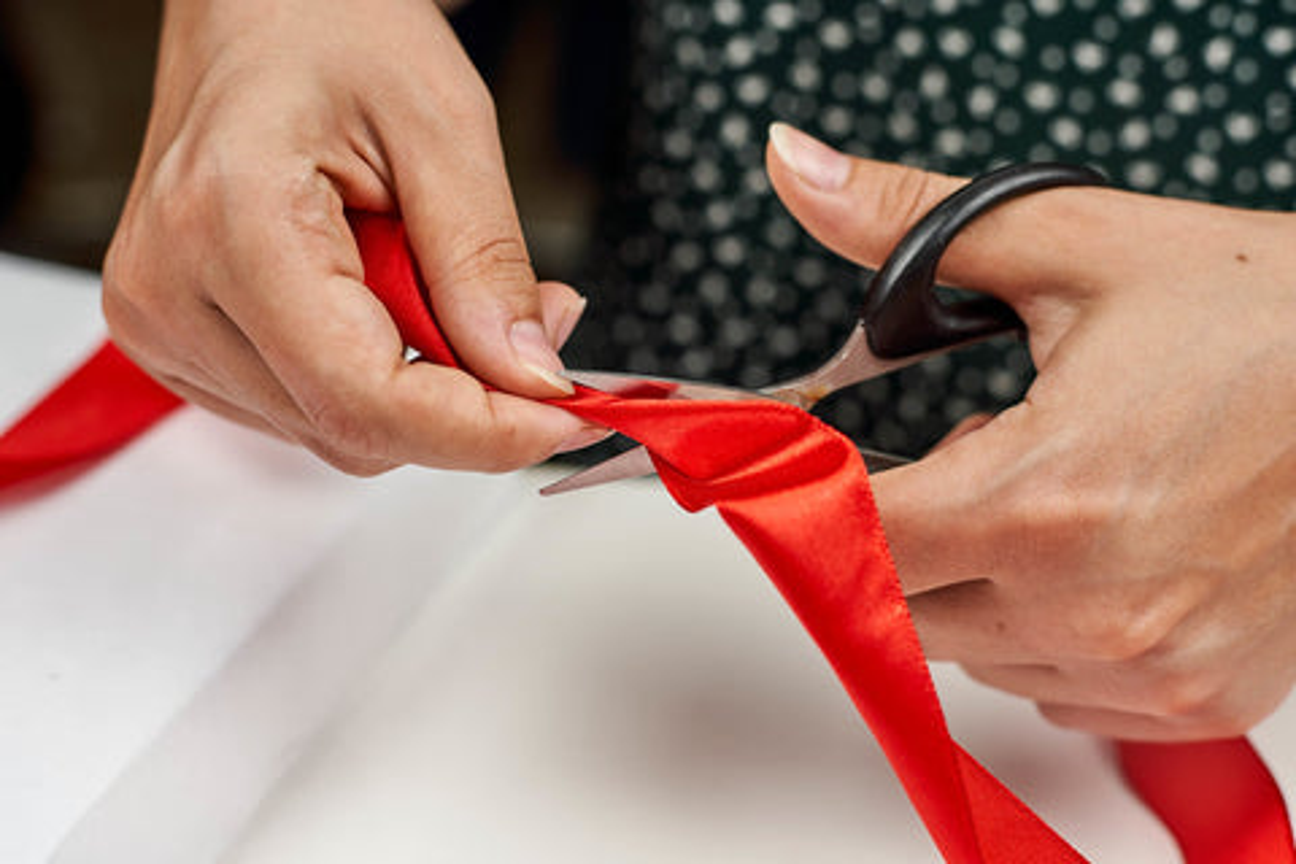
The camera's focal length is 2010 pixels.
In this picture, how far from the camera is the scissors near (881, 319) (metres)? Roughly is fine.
0.39 m, roughly.
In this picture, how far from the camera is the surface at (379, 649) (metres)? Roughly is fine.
0.44 m, roughly.
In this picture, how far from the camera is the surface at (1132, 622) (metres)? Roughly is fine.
0.39 m, roughly.
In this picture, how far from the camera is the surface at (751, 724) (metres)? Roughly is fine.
0.42 m, roughly.
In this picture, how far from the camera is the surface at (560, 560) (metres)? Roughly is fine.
0.47 m, roughly.
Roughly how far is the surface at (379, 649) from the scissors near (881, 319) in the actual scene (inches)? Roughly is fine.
I get 5 in.
